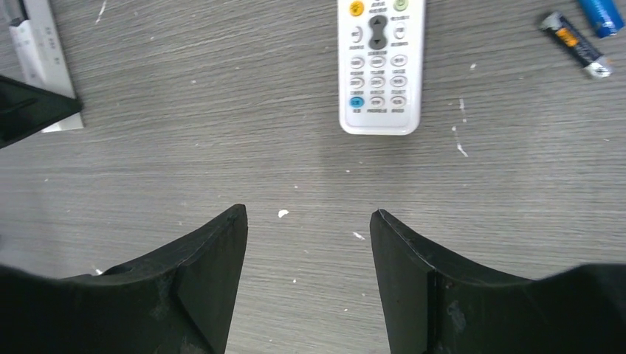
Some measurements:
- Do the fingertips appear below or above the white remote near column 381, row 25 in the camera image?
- The fingertips appear below the white remote near column 381, row 25 in the camera image.
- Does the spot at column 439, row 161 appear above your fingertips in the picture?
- Yes.
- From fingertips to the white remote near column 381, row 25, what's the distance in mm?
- I estimate 115 millimeters.
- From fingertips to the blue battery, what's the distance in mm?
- I estimate 174 millimeters.
